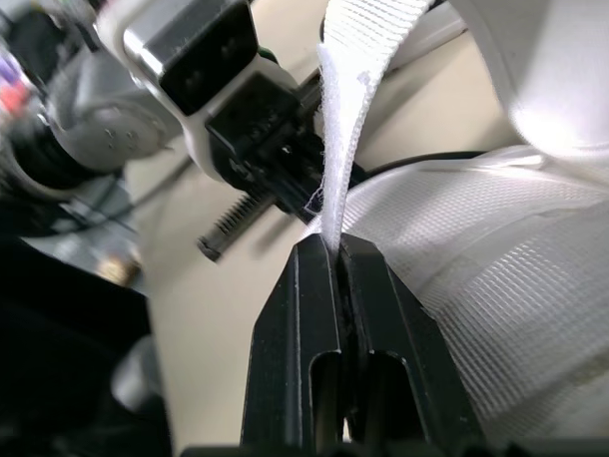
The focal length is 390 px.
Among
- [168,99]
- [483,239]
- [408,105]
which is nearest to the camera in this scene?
[483,239]

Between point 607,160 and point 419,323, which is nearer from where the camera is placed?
point 419,323

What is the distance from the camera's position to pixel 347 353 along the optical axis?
6.1cm

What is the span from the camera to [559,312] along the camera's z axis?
0.071 m

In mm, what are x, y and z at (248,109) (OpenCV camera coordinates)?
(-24, -50, 162)

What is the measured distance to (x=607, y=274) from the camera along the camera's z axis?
76 mm

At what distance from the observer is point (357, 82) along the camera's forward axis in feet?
0.253

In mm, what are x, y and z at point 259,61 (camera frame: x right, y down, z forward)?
(-20, -72, 166)

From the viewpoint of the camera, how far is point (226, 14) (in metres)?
0.127

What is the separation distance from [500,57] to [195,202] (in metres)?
0.234

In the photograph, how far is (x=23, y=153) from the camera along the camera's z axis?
245 mm

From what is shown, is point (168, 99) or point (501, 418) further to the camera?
point (168, 99)

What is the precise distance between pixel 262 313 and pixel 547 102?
9.1 cm

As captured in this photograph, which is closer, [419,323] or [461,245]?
[419,323]

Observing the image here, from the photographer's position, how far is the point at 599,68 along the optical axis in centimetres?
9.1

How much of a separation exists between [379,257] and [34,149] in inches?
10.03

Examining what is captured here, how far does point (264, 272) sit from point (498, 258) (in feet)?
0.469

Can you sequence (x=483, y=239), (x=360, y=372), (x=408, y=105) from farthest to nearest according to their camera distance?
(x=408, y=105)
(x=483, y=239)
(x=360, y=372)

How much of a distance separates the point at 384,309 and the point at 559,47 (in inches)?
3.08

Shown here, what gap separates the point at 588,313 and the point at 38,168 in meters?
0.295

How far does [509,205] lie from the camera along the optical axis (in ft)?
0.345

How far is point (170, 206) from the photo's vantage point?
0.308 m

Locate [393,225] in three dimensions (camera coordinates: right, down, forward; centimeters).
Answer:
(2.6, -0.1, 11.4)
